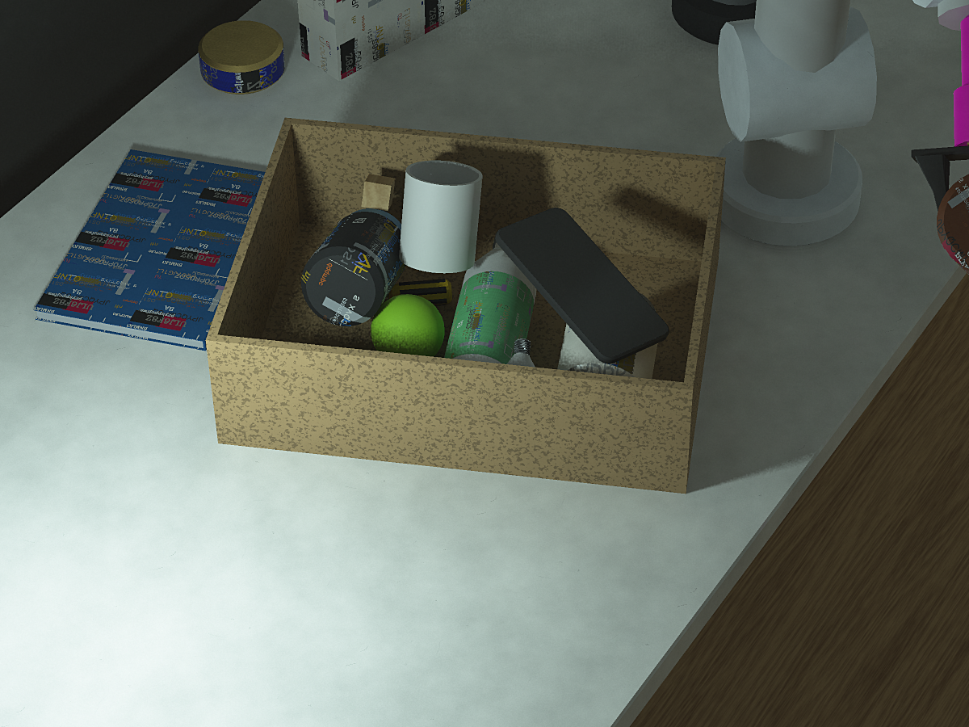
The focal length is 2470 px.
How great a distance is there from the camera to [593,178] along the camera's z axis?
221.6 centimetres

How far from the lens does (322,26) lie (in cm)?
244.4

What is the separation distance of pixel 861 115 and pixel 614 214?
23.8 centimetres

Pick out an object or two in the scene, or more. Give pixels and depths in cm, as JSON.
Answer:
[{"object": "mug", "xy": [440, 216], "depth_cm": 211.8}, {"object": "book", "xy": [155, 251], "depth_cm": 226.7}]

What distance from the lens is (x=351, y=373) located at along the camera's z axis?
6.627ft

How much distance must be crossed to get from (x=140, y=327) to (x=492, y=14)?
582mm

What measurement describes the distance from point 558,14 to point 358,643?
33.91 inches

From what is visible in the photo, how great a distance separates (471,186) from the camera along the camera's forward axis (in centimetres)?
211.8

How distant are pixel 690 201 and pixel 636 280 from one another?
8.8 centimetres

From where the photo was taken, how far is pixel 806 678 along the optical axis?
3.047m

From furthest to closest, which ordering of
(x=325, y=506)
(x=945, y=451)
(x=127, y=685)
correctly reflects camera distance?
(x=945, y=451) → (x=325, y=506) → (x=127, y=685)

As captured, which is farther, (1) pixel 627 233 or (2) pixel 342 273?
(1) pixel 627 233

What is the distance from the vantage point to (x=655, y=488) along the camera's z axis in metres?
2.055

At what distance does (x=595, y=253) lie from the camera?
83.30 inches

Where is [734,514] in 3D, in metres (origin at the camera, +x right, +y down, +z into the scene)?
(0.206, 0.124, 2.037)

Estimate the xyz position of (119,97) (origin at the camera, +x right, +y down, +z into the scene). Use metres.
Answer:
(-0.391, -0.285, 2.638)

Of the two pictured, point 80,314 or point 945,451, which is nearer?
point 80,314

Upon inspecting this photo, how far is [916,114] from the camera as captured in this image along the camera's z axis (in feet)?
7.952
